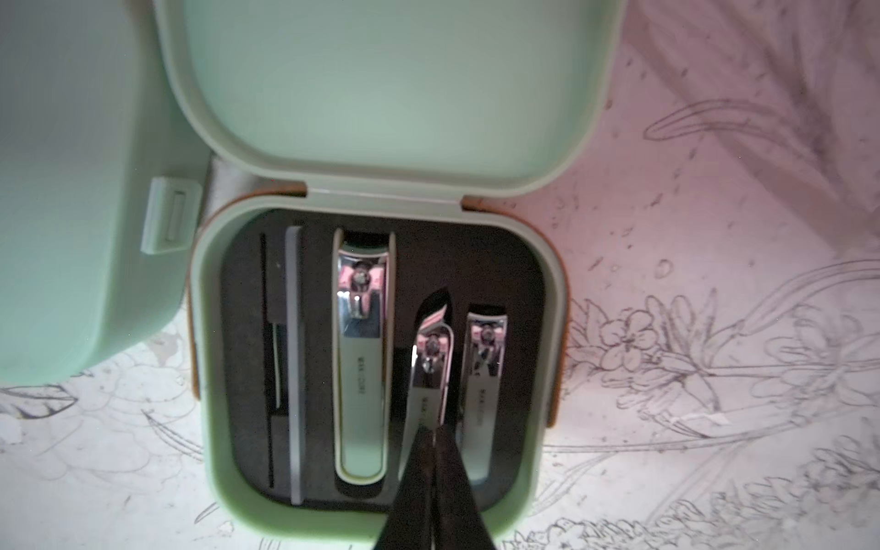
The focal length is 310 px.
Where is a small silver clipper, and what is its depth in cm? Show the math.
Position in the image: (432, 346)
Opposite edges: (410, 381), (447, 386)
Size in pixels = √((447 − 410)² + (386 − 381)²) = 37 px
True size ≈ 1.2 cm
Depth = focal length × true size / size in pixels = 310 × 1.2 / 37 = 10.1 cm
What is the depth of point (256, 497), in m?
0.105
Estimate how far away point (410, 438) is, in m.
0.102
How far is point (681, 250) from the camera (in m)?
0.106
